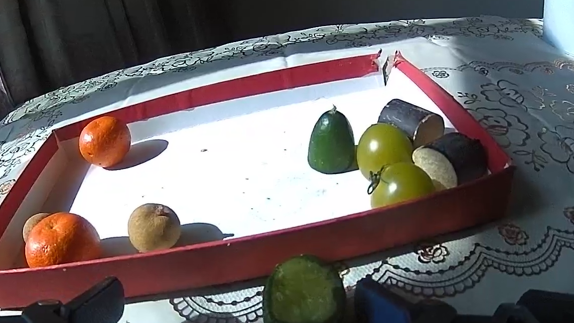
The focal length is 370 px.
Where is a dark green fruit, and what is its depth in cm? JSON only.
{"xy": [331, 145], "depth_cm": 22.8}
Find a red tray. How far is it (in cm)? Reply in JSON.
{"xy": [178, 270], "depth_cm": 16.9}
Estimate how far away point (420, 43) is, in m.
0.43
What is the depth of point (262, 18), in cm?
121.2
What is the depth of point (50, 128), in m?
0.45
